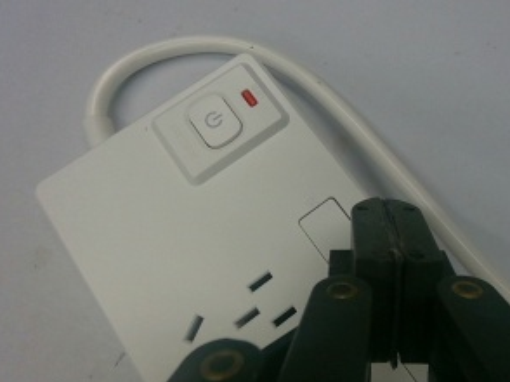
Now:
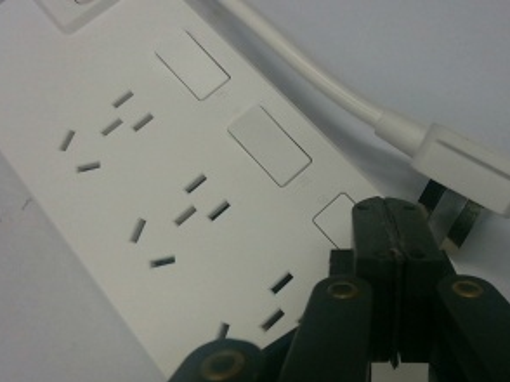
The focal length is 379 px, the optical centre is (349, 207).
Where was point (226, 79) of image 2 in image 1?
hidden
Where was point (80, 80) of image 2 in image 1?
[209, 248]
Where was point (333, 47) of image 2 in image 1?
[478, 203]
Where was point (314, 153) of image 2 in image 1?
out of view
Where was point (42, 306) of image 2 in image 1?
out of view
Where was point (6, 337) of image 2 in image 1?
out of view
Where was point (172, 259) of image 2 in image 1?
out of view
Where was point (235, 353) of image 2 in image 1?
on the gripper
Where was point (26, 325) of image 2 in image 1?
out of view
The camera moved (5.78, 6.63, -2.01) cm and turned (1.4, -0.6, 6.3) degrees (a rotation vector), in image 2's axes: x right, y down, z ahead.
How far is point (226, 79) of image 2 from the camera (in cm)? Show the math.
Same point in image 1: hidden, so can't triangulate
Depth by eye ≈ 13.4 cm
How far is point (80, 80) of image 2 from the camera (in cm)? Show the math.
Same point in image 1: (209, 248)
Lens distortion: small
Corrected for the turn = (209, 248) rotated by (-1.4, 0.6, -6.3) degrees = (219, 272)
Parallax in y = 272 − 80 = 192 px
Pixels from centre = 272 − 207 = 65 px
Depth = (focal length × move down − pixels from centre × move ahead) / parallax = (379 × 6.63 − 65 × (-2.01)) / 192 = (2512.77 − (-130.65)) / 192 = 2643.42 / 192 = 13.8 cm
